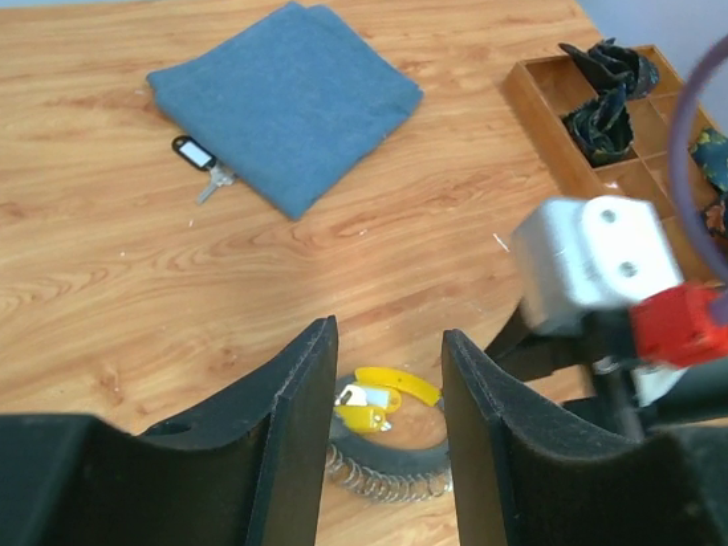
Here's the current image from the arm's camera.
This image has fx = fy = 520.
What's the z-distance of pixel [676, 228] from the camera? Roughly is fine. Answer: Looks like 59 centimeters.
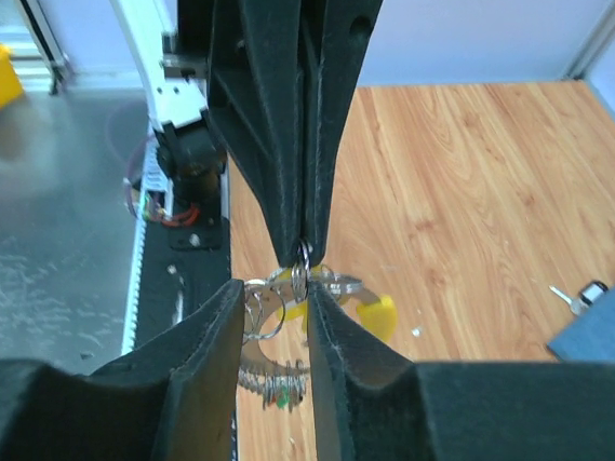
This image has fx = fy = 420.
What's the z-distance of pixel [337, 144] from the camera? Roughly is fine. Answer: Looks like 14 centimeters.
